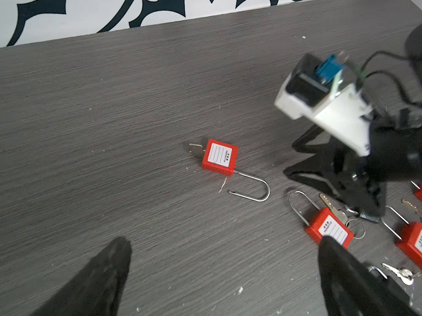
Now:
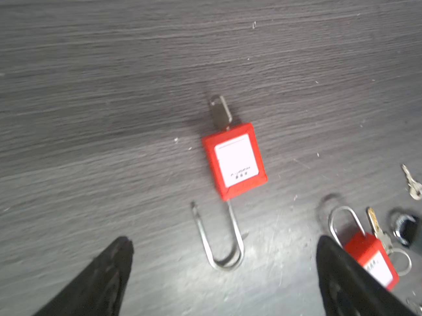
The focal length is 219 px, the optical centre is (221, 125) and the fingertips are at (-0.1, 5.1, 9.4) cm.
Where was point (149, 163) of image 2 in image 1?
[173, 182]
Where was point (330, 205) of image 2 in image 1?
[290, 194]
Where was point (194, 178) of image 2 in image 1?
[200, 187]
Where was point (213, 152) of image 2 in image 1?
[208, 161]
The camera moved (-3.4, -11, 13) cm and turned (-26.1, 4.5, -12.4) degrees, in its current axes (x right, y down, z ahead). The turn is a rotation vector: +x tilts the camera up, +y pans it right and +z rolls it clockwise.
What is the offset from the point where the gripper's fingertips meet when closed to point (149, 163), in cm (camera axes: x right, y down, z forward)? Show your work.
In image 1: (173, 182)
Lens distortion: small
With the camera's turn undone = (173, 182) rotated by (26.1, -4.5, 12.4) degrees = (154, 67)
Disparity in y = 67 - 163 = -96 px
Pixels from centre = 67 - 125 = -58 px
Depth = (focal length * move down - pixels from centre * move ahead) / disparity = (219 * (-11) - (-58) * 13) / (-96) = (-2409 - (-754)) / (-96) = -1655 / (-96) = 17.2 cm
Right of the camera: about -5.7 cm
Down from the camera: about 2.8 cm
Offset = (right, down, depth) - fingertips = (-5.7, 2.8, 17.2) - (-0.1, 5.1, 9.4) = (-5.6, -2.3, 7.8) cm
Between the fingers? no
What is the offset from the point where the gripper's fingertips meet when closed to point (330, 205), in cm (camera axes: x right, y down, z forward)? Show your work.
In image 1: (290, 194)
Lens distortion: small
With the camera's turn undone = (290, 194) rotated by (26.1, -4.5, 12.4) degrees = (264, 103)
Disparity in y = 103 - 205 = -102 px
Pixels from centre = 103 - 125 = -22 px
Depth = (focal length * move down - pixels from centre * move ahead) / disparity = (219 * (-11) - (-22) * 13) / (-102) = (-2409 - (-286)) / (-102) = -2123 / (-102) = 20.8 cm
Right of the camera: about 10.4 cm
Down from the camera: about 7.1 cm
Offset = (right, down, depth) - fingertips = (10.4, 7.1, 20.8) - (-0.1, 5.1, 9.4) = (10.5, 2.0, 11.4) cm
Between the fingers? no
